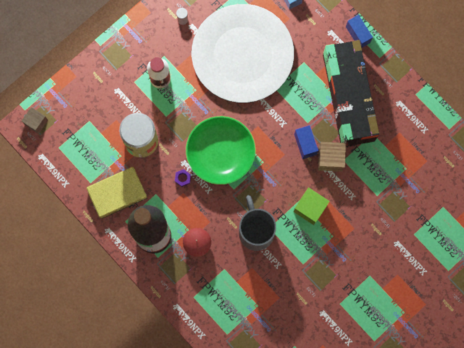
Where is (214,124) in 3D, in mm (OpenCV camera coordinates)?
(-38, -108, 2196)

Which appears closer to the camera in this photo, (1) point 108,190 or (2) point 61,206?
(1) point 108,190

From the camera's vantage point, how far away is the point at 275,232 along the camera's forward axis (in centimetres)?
207.3

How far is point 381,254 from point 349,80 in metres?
0.376

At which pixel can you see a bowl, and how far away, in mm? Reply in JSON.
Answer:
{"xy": [220, 150], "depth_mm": 2203}

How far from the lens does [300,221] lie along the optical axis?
217.9cm

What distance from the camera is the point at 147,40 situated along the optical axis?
7.389 ft

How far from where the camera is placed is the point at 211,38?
2244 mm

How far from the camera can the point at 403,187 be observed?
7.197 feet

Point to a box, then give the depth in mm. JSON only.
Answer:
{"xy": [350, 93], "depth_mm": 2158}

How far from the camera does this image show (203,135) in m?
2.200

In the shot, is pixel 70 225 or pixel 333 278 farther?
pixel 70 225

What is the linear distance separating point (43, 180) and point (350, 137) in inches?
26.19

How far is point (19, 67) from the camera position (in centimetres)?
308.0

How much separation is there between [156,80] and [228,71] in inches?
6.60

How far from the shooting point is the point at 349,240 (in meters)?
2.172

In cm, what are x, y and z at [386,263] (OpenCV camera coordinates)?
(33.0, 19.1, 216.3)

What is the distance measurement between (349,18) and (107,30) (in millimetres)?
540
